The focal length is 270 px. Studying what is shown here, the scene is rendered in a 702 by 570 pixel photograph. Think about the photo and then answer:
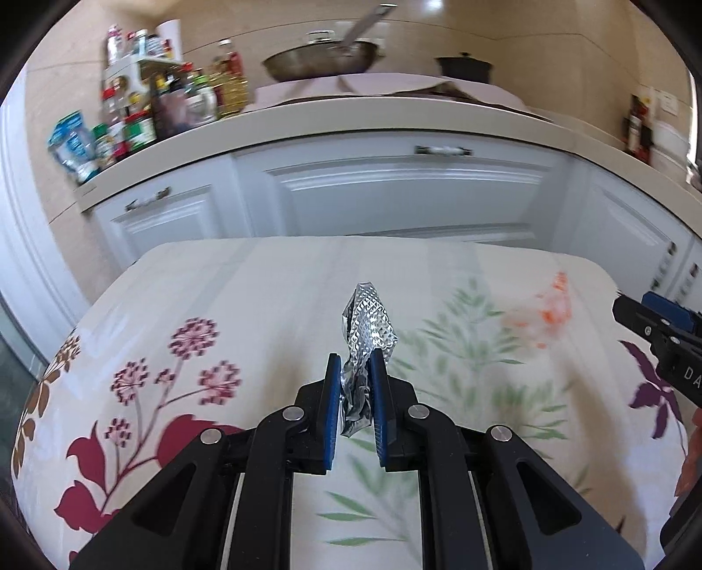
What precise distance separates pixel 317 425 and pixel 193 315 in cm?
23.7

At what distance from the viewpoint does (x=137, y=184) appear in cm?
37.4

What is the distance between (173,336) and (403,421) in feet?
0.821

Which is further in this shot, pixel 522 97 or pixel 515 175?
pixel 522 97

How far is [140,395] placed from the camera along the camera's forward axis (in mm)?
171

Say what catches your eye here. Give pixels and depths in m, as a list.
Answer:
- orange-print wrapper (550,305): 0.227 m
- crumpled silver foil wrapper (366,327): 0.135 m
- flowered tablecloth (245,307): 0.255 m

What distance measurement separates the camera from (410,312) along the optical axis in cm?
23.5

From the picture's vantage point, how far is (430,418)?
73mm

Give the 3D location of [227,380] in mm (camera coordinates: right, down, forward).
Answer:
(-101, 68, 189)

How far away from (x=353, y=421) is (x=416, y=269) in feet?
0.653

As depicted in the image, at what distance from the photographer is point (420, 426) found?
0.071 meters

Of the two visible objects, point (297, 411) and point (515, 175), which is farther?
point (515, 175)

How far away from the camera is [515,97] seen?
1.701ft

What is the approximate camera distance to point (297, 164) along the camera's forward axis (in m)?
0.440

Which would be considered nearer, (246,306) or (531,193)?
(246,306)

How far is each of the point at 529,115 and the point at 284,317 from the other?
2.192ft

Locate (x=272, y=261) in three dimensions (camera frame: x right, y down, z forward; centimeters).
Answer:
(-10.0, -3.9, 31.4)

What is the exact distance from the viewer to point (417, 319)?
0.749 ft
